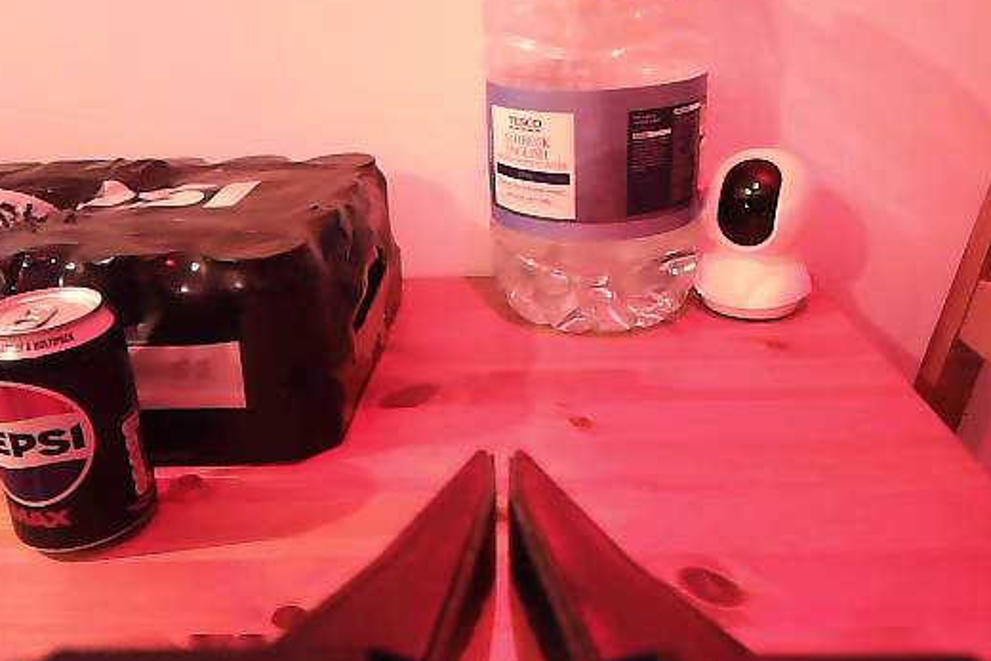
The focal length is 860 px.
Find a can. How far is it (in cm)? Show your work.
Location: (58, 400)
Edges: (33, 293), (89, 545)
Apparent span = √((89 - 33)² + (545 - 293)²) = 258 px
Physical span ≈ 12.1 cm
Depth = focal length · physical span / apparent span = 860 · 12.1 / 258 = 40.3 cm
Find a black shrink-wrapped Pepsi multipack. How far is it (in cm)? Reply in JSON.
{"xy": [248, 273], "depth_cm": 44.0}
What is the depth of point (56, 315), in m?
0.39
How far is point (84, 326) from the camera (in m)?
0.38
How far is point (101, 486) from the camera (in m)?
0.40
